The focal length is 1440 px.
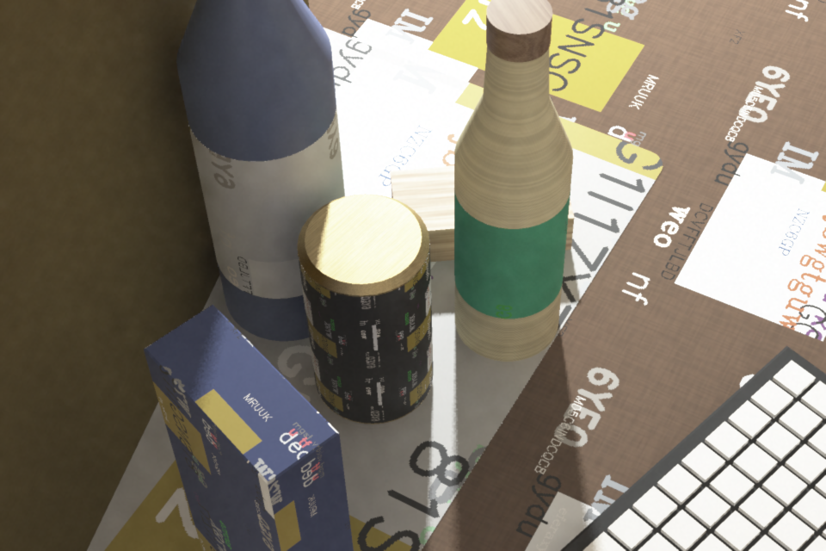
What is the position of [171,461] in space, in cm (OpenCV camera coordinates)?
(-13.0, 10.1, 78.0)

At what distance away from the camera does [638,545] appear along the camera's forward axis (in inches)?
28.57

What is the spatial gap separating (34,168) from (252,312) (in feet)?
0.76

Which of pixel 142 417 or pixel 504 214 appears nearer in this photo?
pixel 504 214

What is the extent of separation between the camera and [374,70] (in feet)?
3.17

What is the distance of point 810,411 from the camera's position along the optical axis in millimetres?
769

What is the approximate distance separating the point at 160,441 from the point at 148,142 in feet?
0.57

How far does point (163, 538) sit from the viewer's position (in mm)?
751

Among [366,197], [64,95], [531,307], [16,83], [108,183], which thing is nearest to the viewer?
[16,83]

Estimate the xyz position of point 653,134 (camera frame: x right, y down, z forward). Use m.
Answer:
(0.154, -0.090, 0.924)

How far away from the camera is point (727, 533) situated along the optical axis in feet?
2.38

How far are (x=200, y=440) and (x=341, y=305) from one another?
0.12 metres

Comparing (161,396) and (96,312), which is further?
(96,312)

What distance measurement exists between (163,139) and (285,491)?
0.761ft

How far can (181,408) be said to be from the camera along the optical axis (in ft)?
2.00

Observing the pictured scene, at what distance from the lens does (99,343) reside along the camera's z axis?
2.320ft

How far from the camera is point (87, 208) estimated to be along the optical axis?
0.66 metres

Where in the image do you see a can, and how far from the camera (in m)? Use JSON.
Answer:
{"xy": [368, 306], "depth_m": 0.705}
